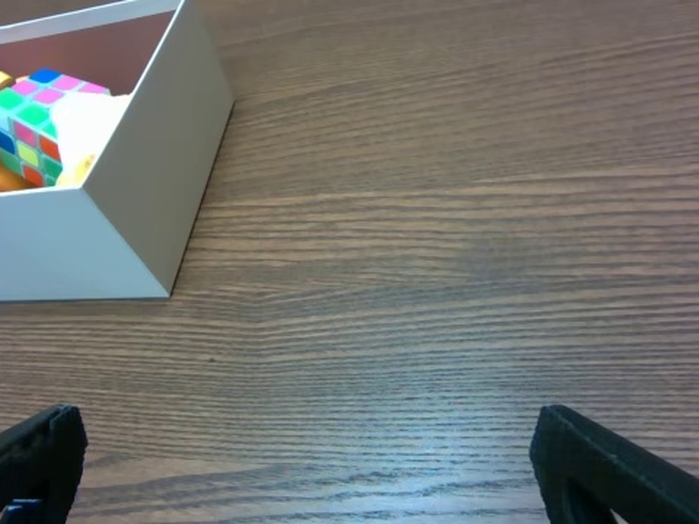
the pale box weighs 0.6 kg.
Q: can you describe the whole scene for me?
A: a brown wood-grain surface fills most of the view, with some light reflecting off it near the bottom. an open, light grey box sits at the upper left, holding a multicoloured puzzle cube and a few other items. two black gripper fingers poke in from the lower corners.
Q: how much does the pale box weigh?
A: the pale box weighs 0.6 kg.
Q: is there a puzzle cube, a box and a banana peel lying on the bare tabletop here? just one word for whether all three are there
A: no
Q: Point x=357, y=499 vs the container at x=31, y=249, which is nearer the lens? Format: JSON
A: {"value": "point x=357, y=499"}
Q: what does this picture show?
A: a wooden surface with an open pale box of colourful things at the upper left and two dark gripper fingers at the bottom.
